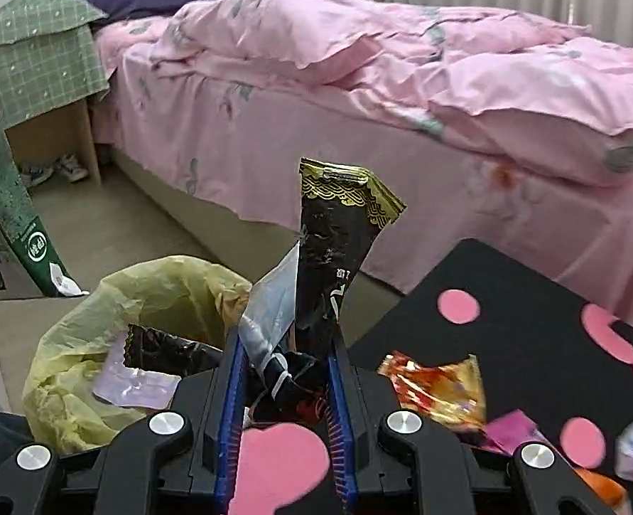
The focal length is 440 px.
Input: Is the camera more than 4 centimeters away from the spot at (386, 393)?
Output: yes
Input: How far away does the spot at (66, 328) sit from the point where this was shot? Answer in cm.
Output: 34.4
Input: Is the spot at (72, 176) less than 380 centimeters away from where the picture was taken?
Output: yes
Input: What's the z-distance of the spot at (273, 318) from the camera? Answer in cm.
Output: 11.4
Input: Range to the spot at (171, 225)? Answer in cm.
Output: 143.4
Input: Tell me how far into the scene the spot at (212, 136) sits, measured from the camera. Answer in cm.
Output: 97.8
